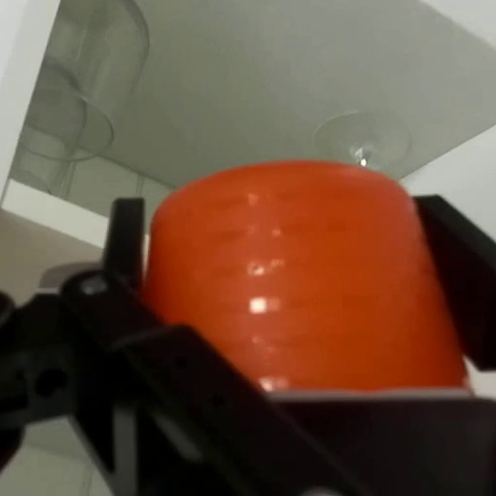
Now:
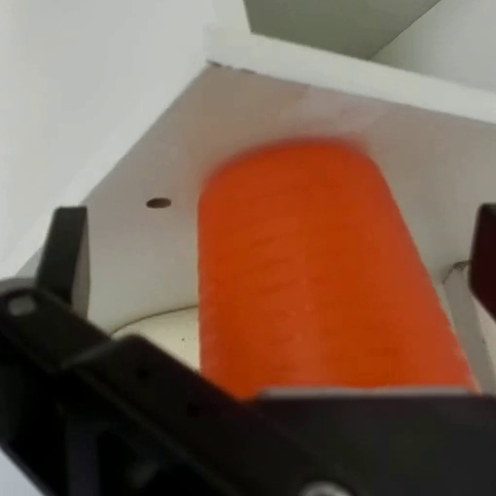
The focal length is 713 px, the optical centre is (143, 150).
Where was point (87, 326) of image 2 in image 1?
on the gripper
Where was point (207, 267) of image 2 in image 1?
moved
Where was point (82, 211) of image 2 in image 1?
on the gripper
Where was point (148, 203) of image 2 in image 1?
out of view
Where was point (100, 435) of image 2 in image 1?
on the gripper
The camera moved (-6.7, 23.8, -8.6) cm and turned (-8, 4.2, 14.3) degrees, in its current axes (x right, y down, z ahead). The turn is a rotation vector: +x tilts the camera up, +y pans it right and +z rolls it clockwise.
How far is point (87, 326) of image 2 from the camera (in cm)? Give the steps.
Same point in image 1: it moves with the camera, so can't triangulate
Depth ≈ 11.1 cm
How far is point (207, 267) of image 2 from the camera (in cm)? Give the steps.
Same point in image 1: it moved, so can't triangulate
Depth ≈ 20.2 cm
